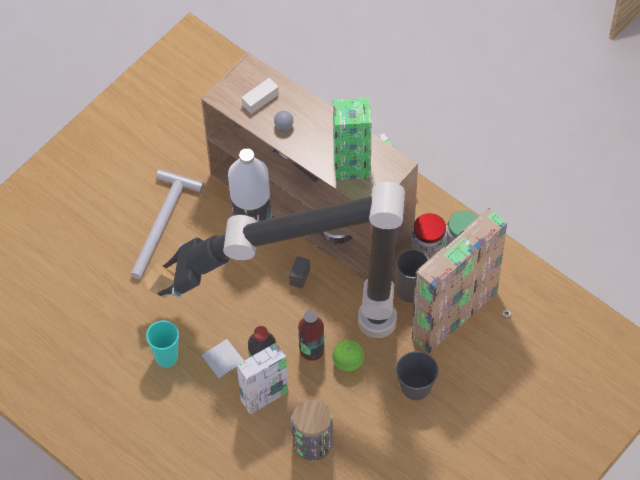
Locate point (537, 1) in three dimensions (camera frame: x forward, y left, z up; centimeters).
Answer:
(554.7, -63.7, 69.8)

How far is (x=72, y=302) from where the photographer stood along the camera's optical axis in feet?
13.907

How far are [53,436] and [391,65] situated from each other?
5.979 ft

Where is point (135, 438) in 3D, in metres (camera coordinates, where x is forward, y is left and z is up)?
(4.070, 0.396, -0.426)

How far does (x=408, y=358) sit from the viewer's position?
408.2cm

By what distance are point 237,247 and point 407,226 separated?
1.595 ft

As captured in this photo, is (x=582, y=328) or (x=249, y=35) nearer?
(x=582, y=328)

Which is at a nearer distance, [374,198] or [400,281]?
[374,198]

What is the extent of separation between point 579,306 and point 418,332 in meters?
0.377

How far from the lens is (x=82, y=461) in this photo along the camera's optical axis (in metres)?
4.045

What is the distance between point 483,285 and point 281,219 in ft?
1.715

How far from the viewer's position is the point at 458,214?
4.219 metres

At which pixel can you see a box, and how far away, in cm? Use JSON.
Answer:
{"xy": [352, 138], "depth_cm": 388.9}

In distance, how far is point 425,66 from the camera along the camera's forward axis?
5436 millimetres

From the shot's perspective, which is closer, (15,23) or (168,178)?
(168,178)

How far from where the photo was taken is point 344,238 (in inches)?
168.43

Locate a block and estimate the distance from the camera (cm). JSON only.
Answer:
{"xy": [260, 95], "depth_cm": 410.2}

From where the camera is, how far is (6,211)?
4.361 metres

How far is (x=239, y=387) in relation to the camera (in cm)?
405.3
